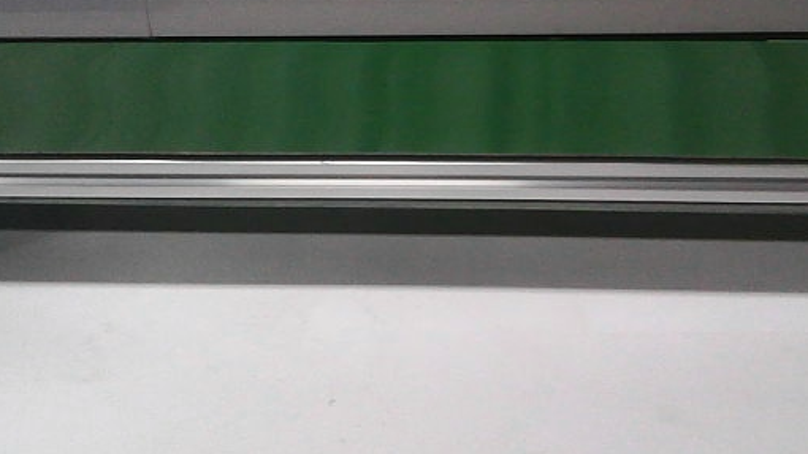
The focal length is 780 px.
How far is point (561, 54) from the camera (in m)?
0.465
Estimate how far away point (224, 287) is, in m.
0.381
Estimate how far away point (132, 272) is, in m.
0.393
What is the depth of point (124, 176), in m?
0.372
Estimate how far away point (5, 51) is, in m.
0.486
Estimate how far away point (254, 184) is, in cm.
36.8
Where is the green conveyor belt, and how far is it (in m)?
(645, 100), 0.405 m
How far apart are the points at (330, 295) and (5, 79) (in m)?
0.233
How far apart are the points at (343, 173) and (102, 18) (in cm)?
44.5
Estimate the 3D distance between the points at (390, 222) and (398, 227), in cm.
0.7
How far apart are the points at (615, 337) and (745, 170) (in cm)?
9.7
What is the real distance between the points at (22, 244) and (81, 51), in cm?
13.0
